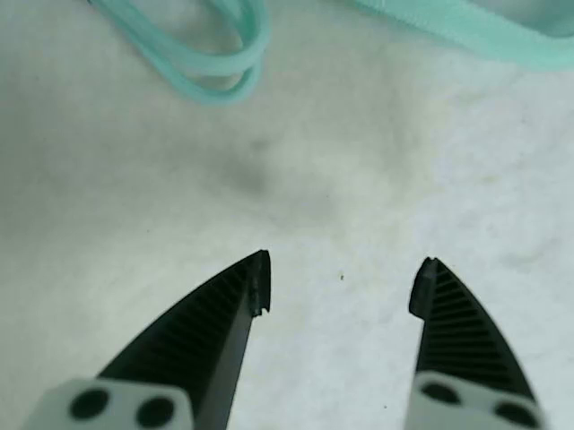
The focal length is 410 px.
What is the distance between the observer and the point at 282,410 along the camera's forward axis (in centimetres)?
17.9

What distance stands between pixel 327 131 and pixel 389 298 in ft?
0.242

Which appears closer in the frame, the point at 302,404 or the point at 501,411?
the point at 501,411

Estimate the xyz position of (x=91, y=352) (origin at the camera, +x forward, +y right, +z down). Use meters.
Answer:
(0.167, -0.078, 0.058)

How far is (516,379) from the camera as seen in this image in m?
0.091

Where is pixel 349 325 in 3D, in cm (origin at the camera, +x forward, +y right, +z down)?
(17.0, 2.8, 4.8)

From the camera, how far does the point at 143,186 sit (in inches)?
5.99

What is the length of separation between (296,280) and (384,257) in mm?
36

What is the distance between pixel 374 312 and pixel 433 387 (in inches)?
3.26

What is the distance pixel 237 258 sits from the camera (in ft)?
0.524

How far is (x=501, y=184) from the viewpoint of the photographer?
15.8 cm

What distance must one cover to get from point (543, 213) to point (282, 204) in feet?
0.345

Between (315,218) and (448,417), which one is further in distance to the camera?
(315,218)

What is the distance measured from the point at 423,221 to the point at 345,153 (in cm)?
4.1

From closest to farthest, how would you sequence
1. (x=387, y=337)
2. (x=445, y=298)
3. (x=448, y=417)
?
1. (x=448, y=417)
2. (x=445, y=298)
3. (x=387, y=337)

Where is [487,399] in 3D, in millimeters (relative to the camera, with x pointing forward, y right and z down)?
(85, 42, 39)

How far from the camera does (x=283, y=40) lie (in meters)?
0.141

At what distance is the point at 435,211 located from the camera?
0.159 metres

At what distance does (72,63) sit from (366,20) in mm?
102

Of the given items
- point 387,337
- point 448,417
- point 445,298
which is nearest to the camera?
point 448,417

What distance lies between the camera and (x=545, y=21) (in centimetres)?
14.3

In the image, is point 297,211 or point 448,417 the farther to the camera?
point 297,211

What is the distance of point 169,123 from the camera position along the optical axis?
0.147 metres
